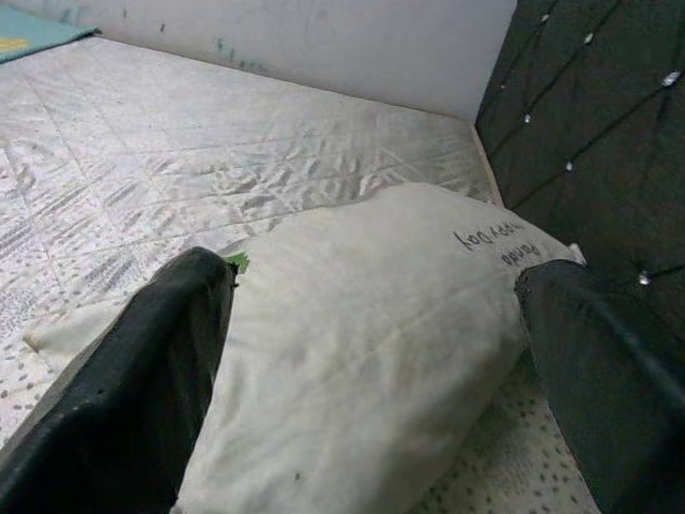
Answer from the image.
The cream pillow at <364, 322> sits 39.6 cm from the camera.
The depth at the spot at pixel <457, 296> is 45.5 cm.
Between the spot at pixel <437, 330> and the spot at pixel <487, 166>, the one closer to the camera is the spot at pixel <437, 330>.
The spot at pixel <116, 89> is at a depth of 107.5 cm.
The cream pillow at <364, 322> lies at a distance from the spot at pixel <506, 416> of about 25.5 cm.
Of the spot at pixel <137, 333> and the spot at pixel <166, 61>, the one sitting further away is the spot at pixel <166, 61>.
The real-world distance between the spot at pixel <457, 296> and the spot at pixel <437, 330> is approximately 5.6 cm.
Straight-line distance, the spot at pixel <116, 89> to the spot at pixel <137, 333>: 121.1 cm.
